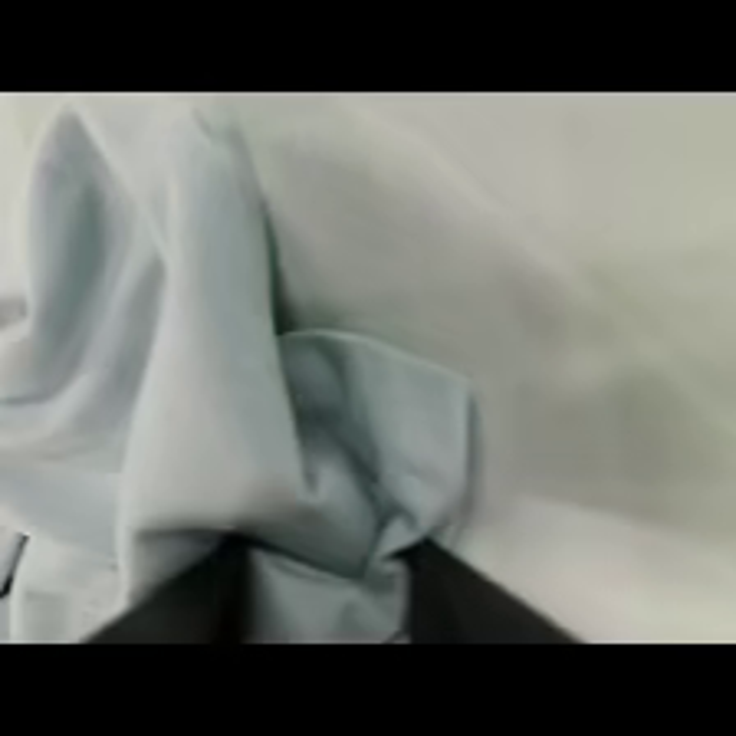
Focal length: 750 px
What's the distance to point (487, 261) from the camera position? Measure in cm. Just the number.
16
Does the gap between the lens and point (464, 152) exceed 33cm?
nope
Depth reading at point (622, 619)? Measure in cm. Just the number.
16
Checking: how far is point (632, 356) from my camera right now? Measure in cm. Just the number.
14
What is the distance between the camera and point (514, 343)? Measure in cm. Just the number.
16
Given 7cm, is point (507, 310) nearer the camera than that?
nope
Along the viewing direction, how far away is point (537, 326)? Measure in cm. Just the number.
16
